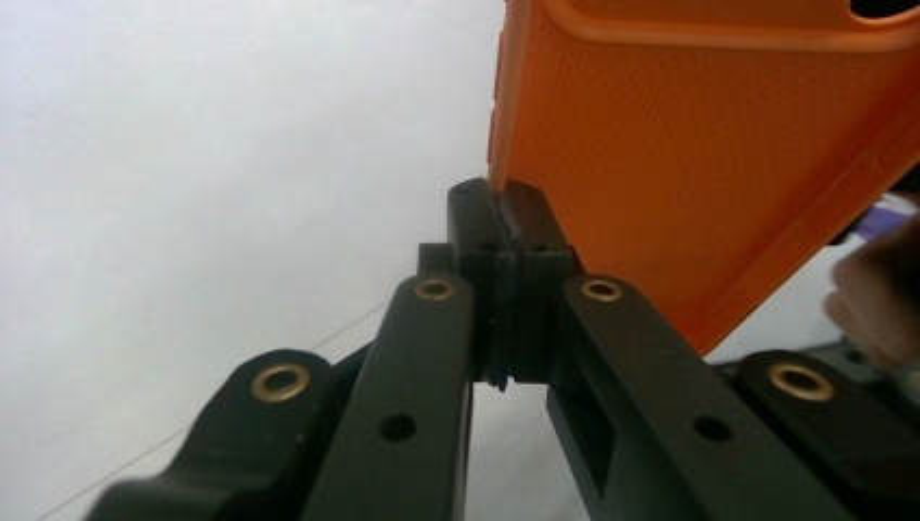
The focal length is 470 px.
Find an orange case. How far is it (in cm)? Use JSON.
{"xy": [708, 120], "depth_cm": 10.9}
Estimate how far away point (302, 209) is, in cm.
24.8
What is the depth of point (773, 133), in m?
0.112
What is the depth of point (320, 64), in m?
0.312
